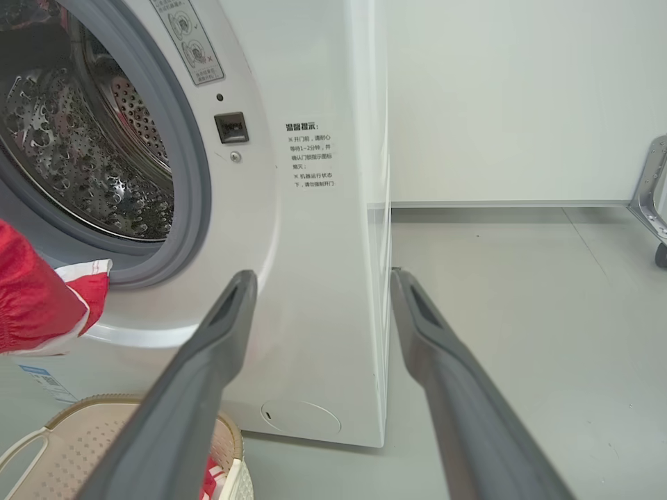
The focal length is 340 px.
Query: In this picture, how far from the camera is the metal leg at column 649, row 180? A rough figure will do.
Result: around 81 centimeters
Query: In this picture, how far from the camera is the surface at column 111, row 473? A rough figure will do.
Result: around 5 centimeters
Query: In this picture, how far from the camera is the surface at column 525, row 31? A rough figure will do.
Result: around 70 centimeters
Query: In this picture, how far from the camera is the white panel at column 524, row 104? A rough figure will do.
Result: around 77 centimeters
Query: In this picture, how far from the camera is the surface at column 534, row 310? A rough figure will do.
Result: around 68 centimeters
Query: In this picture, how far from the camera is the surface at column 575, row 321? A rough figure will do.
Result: around 64 centimeters
